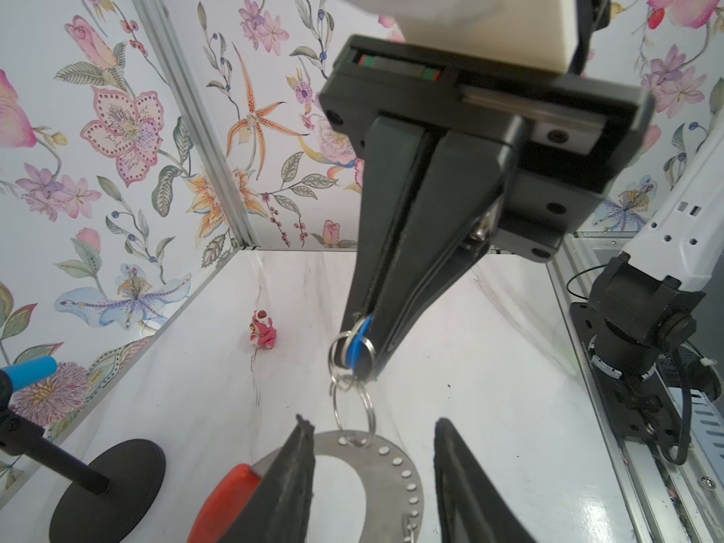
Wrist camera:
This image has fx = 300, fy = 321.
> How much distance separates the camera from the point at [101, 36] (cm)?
52.5
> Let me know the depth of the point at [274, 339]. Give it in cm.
52.8
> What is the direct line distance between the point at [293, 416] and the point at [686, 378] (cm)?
48.9
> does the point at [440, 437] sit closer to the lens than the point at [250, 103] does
Yes
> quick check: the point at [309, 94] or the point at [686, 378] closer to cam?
point at [686, 378]
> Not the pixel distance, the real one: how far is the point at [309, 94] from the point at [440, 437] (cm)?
65.5
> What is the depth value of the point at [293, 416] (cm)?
42.4
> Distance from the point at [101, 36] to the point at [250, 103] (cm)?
24.3
